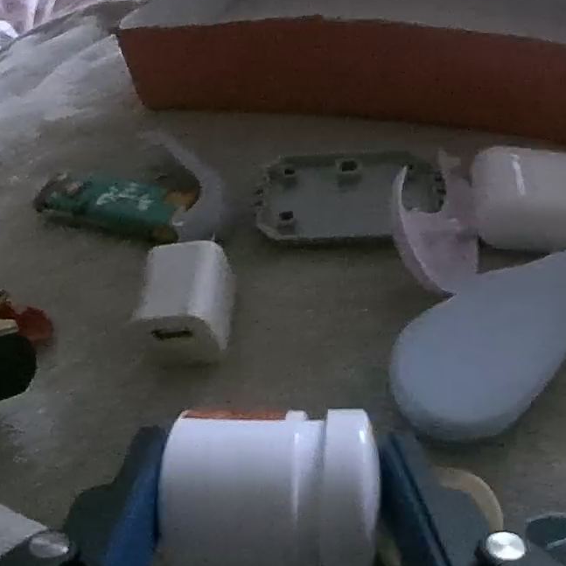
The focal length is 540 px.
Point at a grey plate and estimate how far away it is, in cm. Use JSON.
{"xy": [336, 196], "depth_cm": 19.5}
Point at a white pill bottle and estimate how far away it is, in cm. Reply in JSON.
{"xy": [268, 499], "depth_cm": 9.6}
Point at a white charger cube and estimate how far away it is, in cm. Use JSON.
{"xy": [183, 302], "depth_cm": 15.0}
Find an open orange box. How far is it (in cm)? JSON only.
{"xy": [416, 84], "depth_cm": 19.6}
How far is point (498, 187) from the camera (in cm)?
16.6
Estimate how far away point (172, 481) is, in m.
0.10
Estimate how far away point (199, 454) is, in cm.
10.3
